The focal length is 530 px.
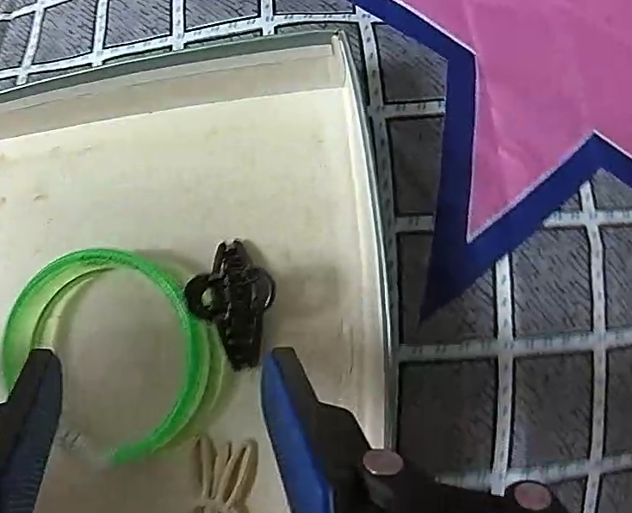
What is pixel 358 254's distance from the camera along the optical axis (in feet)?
0.591

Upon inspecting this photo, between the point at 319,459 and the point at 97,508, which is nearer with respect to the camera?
the point at 319,459

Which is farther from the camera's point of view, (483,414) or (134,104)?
(134,104)

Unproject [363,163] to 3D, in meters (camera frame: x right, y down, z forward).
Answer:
(0.015, -0.027, 0.156)

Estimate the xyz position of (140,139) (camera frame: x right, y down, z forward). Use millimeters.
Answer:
(-68, -47, 196)

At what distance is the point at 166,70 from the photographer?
0.171 metres

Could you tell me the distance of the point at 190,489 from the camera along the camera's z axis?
0.166m

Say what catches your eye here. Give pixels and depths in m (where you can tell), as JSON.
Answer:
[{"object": "cream tray", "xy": [86, 176], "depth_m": 0.195}, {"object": "green bangle", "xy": [111, 349]}, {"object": "beige bunny clip", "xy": [221, 506], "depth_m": 0.162}]

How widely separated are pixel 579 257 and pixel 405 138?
0.078 m

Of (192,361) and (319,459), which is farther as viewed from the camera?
(192,361)

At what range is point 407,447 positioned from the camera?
166 mm

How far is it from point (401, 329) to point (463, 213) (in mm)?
45

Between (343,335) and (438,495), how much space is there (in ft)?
0.320

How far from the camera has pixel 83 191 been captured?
0.193 meters

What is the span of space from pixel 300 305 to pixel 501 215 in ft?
0.255

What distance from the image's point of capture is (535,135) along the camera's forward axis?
185 millimetres

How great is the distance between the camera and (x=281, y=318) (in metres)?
0.177

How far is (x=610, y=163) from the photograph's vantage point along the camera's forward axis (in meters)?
0.181
